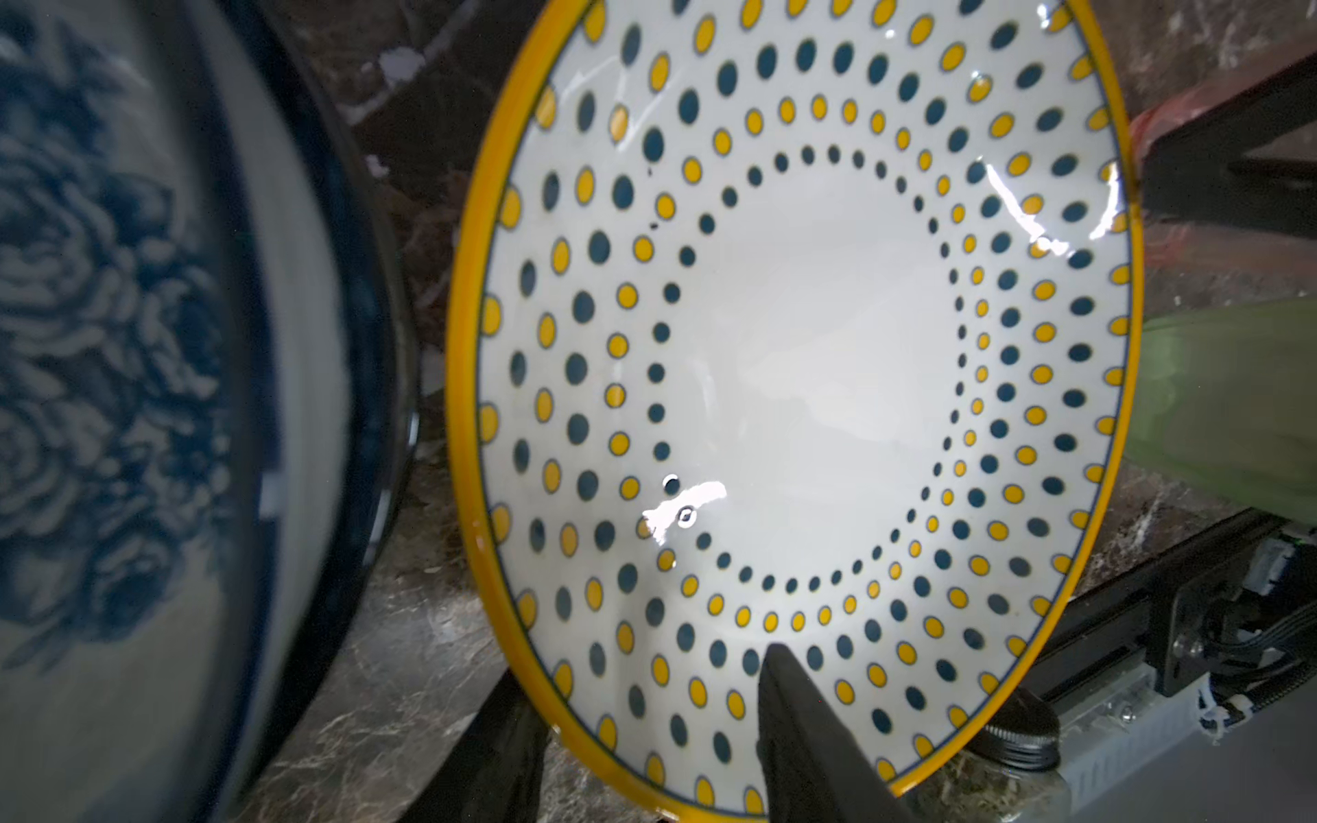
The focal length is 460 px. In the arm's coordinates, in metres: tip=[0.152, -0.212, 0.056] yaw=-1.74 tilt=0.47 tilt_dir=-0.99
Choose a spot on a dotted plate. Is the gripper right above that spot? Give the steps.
Dotted plate: at (820, 356)
Spot straight below the gripper: (626, 638)
Gap right in the image ~ 0.069 m
Gap up in the image ~ 0.058 m
Image right, in the arm's axes = (cos(yaw), sin(yaw)) = (cos(-1.74), sin(-1.74)) = (-0.168, -0.986)
Image up, in the arm's axes = (-sin(yaw), cos(yaw)) = (0.986, -0.168)
Move = gap right * image right + gap up * image up = 0.069 * (-0.168, -0.986) + 0.058 * (0.986, -0.168) = (0.046, -0.078) m
New position = tip + move = (0.152, -0.212) + (0.046, -0.078) = (0.198, -0.290) m
Length of the move = sqrt(0.046**2 + (-0.078)**2) = 0.091 m
Lined up (within 0.02 m)? 0.091 >= 0.02, so no
